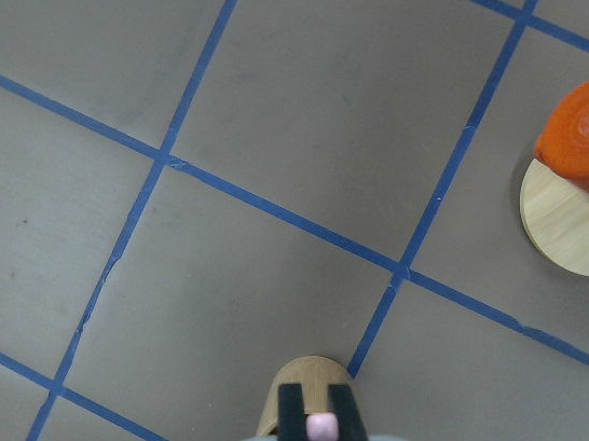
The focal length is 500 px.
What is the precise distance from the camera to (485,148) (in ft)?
1.43

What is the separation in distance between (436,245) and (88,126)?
33.1 cm

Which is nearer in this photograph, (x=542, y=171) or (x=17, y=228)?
(x=542, y=171)

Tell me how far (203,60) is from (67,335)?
28.4 centimetres

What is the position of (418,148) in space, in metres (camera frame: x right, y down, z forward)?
(0.107, -0.063, 0.438)

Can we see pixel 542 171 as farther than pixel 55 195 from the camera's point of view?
No

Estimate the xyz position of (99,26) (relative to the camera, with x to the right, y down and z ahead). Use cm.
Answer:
(-17.8, -17.8, 45.5)

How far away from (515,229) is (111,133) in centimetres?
36.8

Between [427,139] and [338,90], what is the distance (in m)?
0.09

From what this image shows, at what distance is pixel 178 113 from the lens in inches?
17.76

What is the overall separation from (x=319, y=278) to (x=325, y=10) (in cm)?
23.6

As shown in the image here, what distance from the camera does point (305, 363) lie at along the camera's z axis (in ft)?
1.38

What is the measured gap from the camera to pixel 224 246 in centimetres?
44.9

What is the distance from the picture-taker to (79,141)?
1.499ft

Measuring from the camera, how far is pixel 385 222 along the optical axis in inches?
17.34

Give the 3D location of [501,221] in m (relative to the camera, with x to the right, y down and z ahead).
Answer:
(0.178, 0.001, 0.434)

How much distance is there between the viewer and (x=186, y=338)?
1.482 ft

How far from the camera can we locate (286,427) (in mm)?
129

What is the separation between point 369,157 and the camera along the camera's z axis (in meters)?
0.44

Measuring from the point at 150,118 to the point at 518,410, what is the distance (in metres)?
0.42

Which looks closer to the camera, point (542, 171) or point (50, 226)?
point (542, 171)
